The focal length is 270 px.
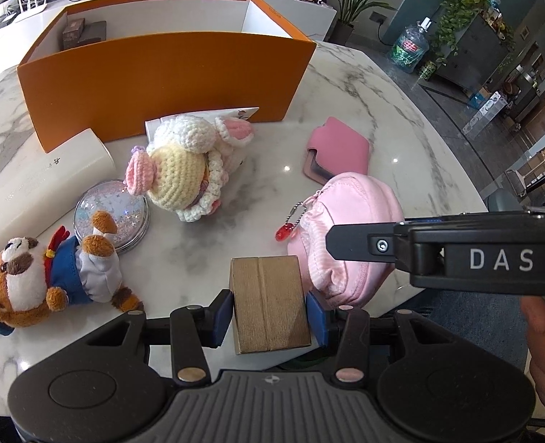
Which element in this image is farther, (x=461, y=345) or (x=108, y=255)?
(x=108, y=255)

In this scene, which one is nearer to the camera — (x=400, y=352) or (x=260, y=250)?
(x=400, y=352)

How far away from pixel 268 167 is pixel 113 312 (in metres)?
0.21

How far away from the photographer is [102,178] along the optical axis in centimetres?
21.0

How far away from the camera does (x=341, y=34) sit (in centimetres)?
149.7

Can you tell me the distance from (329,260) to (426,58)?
272.7cm

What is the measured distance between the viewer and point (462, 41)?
5.314ft

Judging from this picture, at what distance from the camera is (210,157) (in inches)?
7.88

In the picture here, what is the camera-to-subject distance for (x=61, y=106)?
0.584ft

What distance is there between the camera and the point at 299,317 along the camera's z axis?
0.14 meters

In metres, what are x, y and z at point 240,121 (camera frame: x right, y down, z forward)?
(-0.028, -0.089, 0.229)

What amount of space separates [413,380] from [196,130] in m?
0.18

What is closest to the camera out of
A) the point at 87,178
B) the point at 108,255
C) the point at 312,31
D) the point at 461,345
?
the point at 461,345

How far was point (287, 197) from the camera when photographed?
27.6 cm

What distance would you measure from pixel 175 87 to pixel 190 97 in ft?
0.07

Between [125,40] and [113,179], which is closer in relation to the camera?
[125,40]

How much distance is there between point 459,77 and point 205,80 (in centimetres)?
323.0

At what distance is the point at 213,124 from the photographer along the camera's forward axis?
0.18 metres

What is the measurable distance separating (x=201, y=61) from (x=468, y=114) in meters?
3.01

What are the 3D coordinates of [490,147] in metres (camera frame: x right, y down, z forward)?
(2.120, -0.748, 1.907)

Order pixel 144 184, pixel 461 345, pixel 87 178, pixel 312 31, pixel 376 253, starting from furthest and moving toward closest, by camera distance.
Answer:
pixel 312 31, pixel 87 178, pixel 144 184, pixel 376 253, pixel 461 345

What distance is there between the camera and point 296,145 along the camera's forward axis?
32.0cm

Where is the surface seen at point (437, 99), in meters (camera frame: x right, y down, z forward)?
(1.460, -1.099, 1.882)
